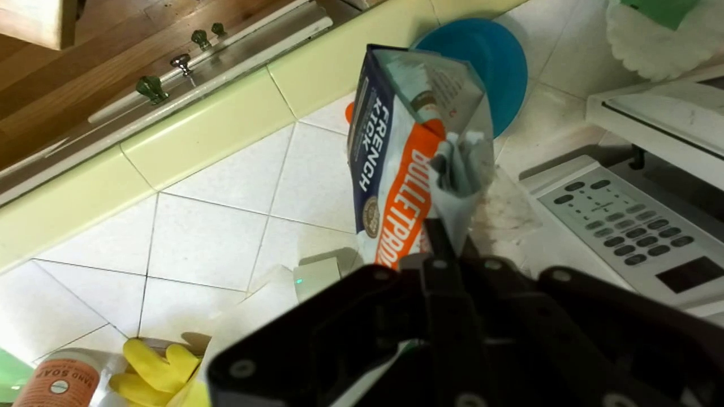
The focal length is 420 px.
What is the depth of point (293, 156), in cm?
41.3
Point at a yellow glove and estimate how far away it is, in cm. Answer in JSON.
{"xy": [152, 370], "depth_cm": 47.8}
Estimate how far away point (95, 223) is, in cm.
41.4
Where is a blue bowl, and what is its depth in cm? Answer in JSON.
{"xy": [508, 79], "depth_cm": 38.0}
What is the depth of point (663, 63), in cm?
39.0
